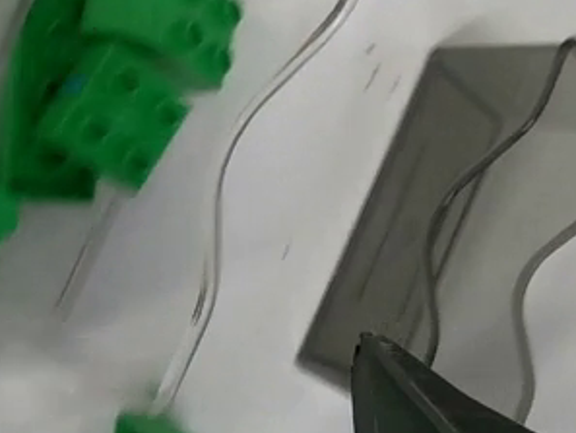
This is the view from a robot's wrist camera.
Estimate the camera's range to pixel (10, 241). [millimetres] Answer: 235 millimetres
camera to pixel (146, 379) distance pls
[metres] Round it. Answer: 0.28 metres
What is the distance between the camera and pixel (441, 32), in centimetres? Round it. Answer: 35 centimetres
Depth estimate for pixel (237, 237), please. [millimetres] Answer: 296 millimetres
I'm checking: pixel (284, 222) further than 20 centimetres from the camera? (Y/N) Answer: Y
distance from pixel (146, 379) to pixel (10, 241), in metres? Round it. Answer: 0.08 metres
